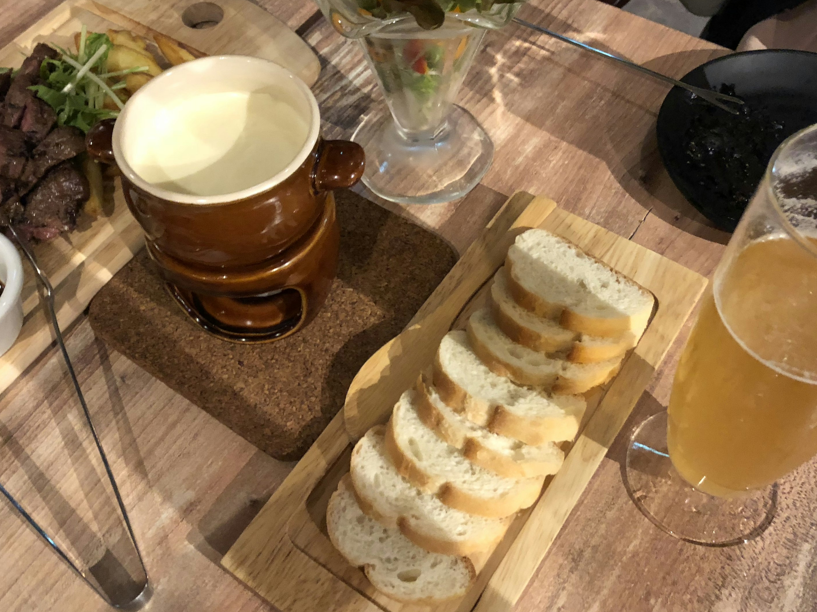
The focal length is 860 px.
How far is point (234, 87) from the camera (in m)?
0.384
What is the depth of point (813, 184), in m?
0.288
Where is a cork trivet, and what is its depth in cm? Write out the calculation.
Position in the image: (290, 364)
Edge pixels: (153, 374), (452, 264)
Apparent size = √((452 - 153)² + (374 - 264)²) = 319 px
Actual size ≈ 15.3 cm
Depth = focal length · actual size / apparent size = 860 · 15.3 / 319 = 41.2 cm
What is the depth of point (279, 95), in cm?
37.6
